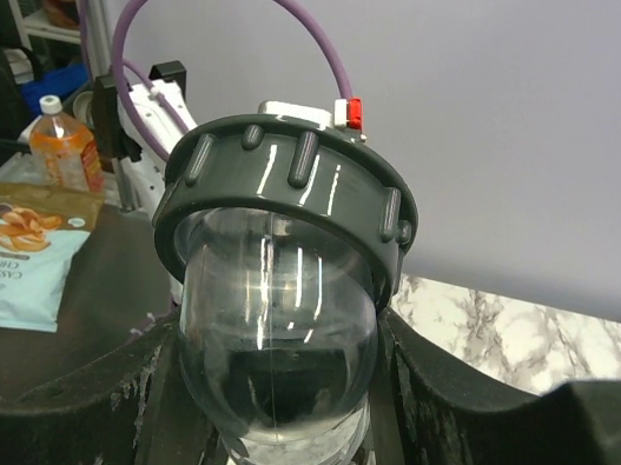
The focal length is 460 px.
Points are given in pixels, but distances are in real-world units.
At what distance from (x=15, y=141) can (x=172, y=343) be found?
2261 mm

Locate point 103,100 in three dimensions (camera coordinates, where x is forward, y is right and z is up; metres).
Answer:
(0.483, -0.217, 0.138)

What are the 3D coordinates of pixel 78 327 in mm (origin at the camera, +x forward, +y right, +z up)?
(699, -356, -146)

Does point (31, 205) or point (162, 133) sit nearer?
point (162, 133)

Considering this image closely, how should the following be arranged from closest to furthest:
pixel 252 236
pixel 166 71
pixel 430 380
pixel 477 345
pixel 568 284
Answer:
pixel 430 380 < pixel 252 236 < pixel 166 71 < pixel 477 345 < pixel 568 284

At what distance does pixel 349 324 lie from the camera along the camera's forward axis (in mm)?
98

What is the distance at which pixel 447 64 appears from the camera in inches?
24.63

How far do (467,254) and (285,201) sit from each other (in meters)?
0.810

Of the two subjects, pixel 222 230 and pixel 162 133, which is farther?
pixel 162 133

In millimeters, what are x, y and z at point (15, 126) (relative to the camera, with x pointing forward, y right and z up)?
(1963, -1261, 454)

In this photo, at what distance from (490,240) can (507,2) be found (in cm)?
39.1

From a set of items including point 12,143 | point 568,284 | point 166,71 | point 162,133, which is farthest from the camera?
point 12,143

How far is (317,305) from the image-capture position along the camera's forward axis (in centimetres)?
9.4

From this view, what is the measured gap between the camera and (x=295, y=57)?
661 mm

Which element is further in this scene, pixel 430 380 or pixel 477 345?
pixel 477 345

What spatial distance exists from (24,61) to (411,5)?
2292 millimetres

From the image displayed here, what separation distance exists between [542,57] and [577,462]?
2.203 ft

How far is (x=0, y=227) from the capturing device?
752 millimetres

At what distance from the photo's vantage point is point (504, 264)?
843 mm

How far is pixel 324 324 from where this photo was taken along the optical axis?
9.4cm

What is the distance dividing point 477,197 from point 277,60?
38.3 centimetres

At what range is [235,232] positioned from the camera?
0.101m

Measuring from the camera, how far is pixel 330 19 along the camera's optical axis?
616mm
